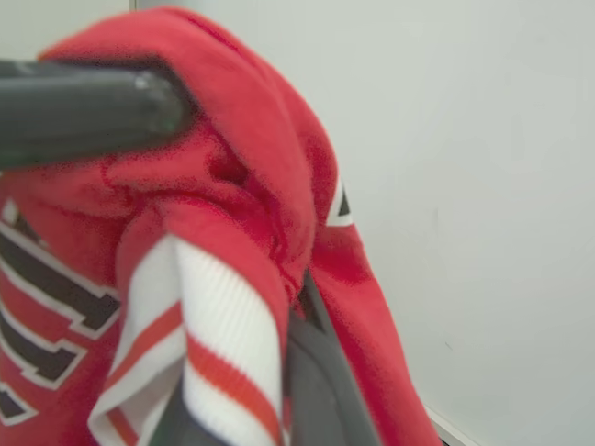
### Pixel (533, 20) nearer to the lens than pixel (542, 381)? Reply YES or NO.
YES

### So how far away from us is pixel (444, 293) in this picture in mm? No need to be exact.
651 mm

### Of pixel (562, 95) and pixel (425, 154), which has the smaller depth?
pixel (562, 95)

### What is the distance between the camera and pixel (544, 406) in mm? No need to be exact.
573 mm

### How far does pixel (542, 381) sit from pixel (562, 95) in mm? No need to be exact.
348 mm

